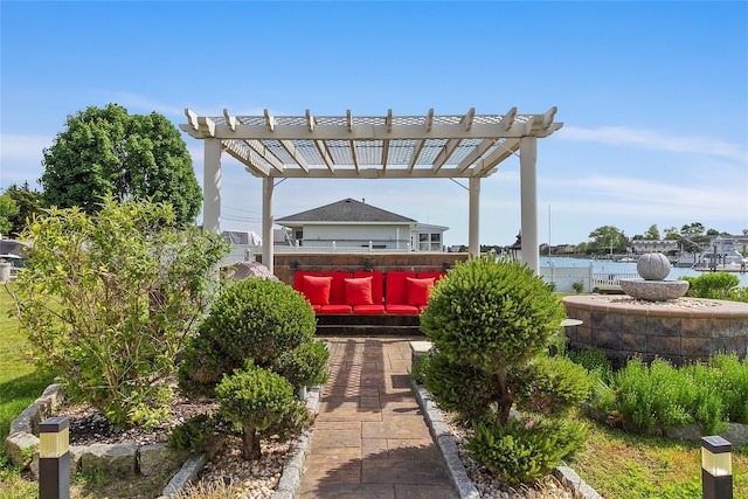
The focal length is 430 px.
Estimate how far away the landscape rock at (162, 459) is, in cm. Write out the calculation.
Edges: (137, 461), (187, 456)
Physical size: about 33.6 cm
Size in the image = sqrt((187 - 137)^2 + (461 - 456)^2) = 50 px
Distance = focal length * physical size / size in the image = 430 * 33.6 / 50 = 289.0 cm
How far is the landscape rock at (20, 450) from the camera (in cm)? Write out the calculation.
Edges: (22, 432), (22, 467)
Physical size: about 24.2 cm
Size in the image = 467 - 432 = 35 px
Distance = focal length * physical size / size in the image = 430 * 24.2 / 35 = 297.3 cm
